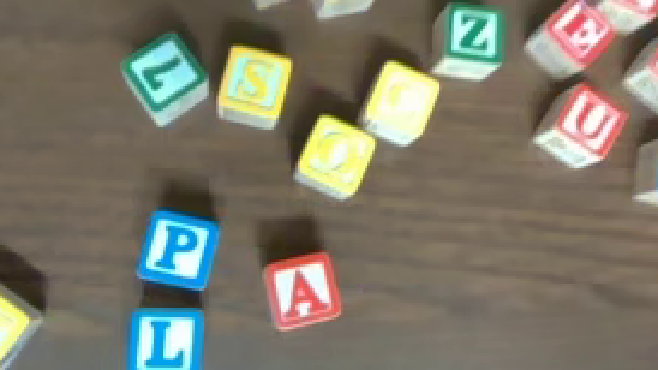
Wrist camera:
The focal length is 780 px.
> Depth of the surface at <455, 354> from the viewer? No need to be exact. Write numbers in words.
forty centimetres
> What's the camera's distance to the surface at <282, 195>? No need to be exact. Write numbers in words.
thirty-nine centimetres
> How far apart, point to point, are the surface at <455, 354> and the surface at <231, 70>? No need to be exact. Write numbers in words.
eighteen centimetres
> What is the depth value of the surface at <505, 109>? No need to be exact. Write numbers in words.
forty-two centimetres
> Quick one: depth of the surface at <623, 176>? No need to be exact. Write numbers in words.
forty-two centimetres
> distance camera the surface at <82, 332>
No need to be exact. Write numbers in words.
thirty-seven centimetres
